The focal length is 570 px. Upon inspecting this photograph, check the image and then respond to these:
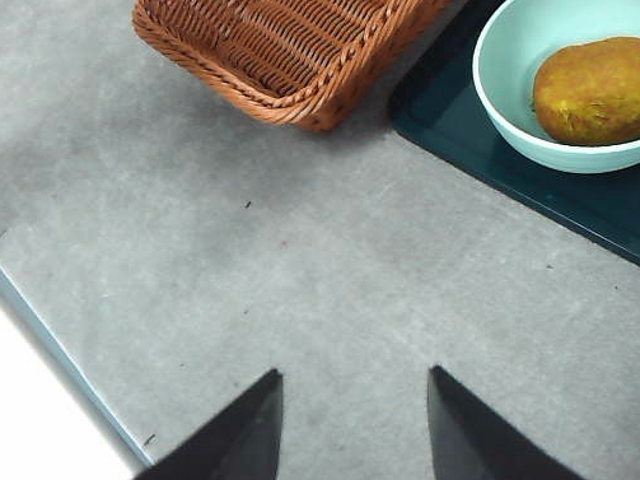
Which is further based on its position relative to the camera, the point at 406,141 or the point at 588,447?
the point at 406,141

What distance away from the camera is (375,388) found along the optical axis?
30.9 centimetres

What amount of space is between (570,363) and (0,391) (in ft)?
1.168

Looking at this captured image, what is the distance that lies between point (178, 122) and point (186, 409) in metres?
0.218

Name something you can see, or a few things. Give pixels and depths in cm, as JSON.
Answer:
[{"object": "bowl", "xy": [510, 97], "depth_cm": 32.8}, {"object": "yellowish fruit", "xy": [605, 89], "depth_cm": 28.5}]

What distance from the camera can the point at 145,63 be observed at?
1.607 feet

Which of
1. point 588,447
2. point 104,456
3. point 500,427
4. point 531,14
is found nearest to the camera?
point 500,427

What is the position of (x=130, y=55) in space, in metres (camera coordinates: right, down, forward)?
(-0.160, -0.156, 0.501)

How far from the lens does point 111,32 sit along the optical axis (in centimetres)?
52.4

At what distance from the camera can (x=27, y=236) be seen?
0.448 meters

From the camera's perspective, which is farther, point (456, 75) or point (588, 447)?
point (456, 75)

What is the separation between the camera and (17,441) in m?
0.371

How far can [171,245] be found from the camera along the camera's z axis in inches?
15.72

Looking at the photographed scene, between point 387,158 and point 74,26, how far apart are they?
0.351 metres

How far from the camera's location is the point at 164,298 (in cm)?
38.2

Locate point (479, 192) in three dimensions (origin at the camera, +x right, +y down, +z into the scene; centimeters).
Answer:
(9.5, -2.8, 33.9)

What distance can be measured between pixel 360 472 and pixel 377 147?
0.200 meters

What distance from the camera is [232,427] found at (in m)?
0.095
